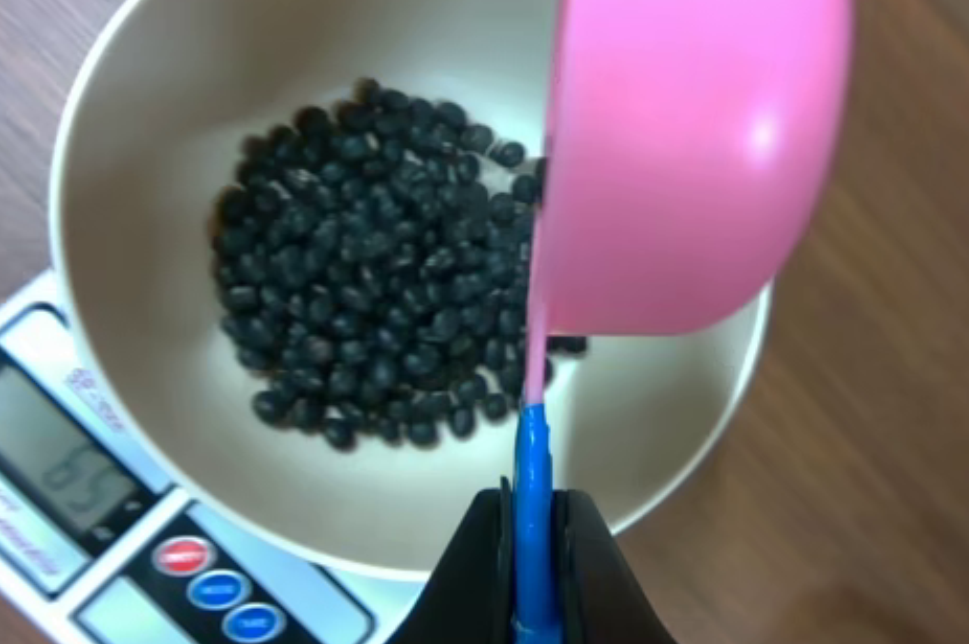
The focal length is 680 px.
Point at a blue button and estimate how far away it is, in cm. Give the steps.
Location: (256, 622)
Endpoints: (224, 623), (283, 623)
Size in pixels = 283 − 224 = 59 px
Actual size ≈ 1.7 cm
Distance from the camera = focal length × actual size ÷ size in pixels = 680 × 1.7 ÷ 59 = 19.6 cm
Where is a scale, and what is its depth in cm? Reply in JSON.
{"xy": [13, 463], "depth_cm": 19.2}
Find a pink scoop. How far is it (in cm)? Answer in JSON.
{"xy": [702, 30], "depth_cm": 8.5}
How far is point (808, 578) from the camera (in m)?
0.279
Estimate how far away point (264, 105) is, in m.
0.201
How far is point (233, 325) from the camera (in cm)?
18.7
